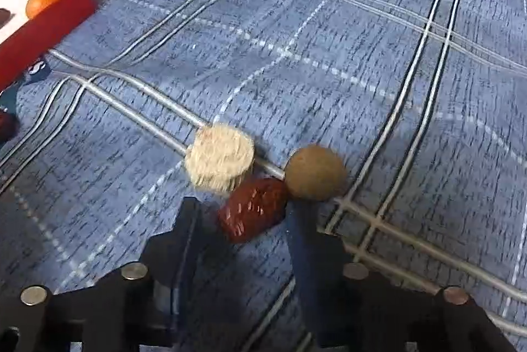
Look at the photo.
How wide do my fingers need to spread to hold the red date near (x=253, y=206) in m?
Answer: 0.020 meters.
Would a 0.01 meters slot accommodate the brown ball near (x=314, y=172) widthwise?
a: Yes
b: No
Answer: b
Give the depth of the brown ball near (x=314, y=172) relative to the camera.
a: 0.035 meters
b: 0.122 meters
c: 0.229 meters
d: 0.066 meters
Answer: b
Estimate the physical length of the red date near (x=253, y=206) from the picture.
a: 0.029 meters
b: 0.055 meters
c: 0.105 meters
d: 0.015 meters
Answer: a
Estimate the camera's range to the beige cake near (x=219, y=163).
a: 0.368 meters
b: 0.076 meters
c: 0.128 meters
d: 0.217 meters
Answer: c
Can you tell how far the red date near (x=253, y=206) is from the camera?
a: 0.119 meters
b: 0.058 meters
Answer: a
